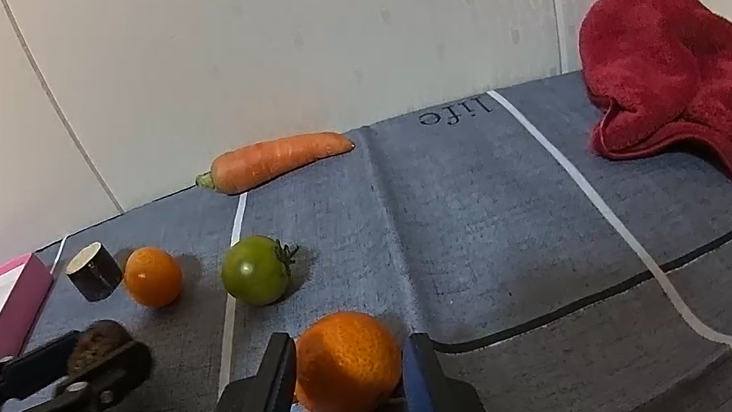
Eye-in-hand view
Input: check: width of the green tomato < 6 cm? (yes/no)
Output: Yes
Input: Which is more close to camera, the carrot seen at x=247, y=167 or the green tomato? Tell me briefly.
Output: The green tomato, I think.
